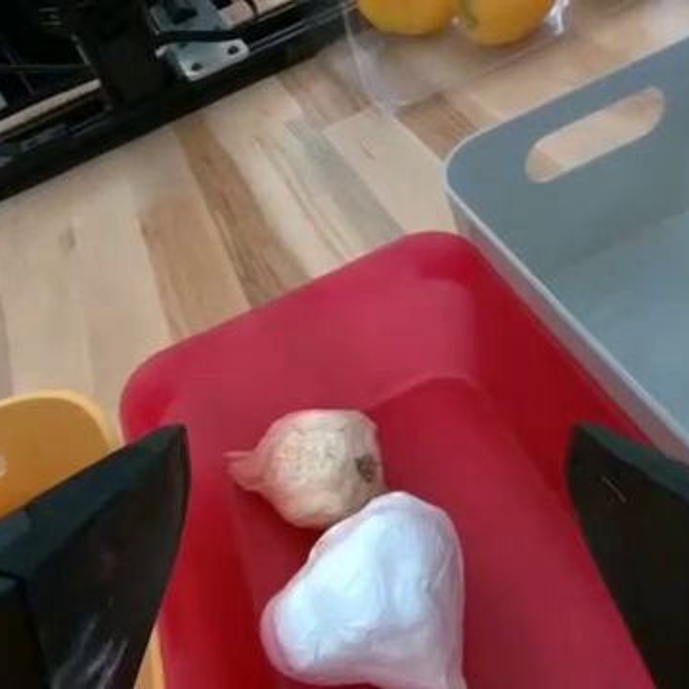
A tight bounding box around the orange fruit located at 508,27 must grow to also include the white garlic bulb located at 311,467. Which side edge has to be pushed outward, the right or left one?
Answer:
Left.
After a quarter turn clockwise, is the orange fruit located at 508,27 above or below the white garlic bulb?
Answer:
Below.
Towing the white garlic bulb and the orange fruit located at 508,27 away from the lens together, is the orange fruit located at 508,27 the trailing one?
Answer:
No.
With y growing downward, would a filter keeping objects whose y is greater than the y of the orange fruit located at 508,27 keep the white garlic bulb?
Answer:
Yes.
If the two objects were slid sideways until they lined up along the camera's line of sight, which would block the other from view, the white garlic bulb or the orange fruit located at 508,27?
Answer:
The white garlic bulb.
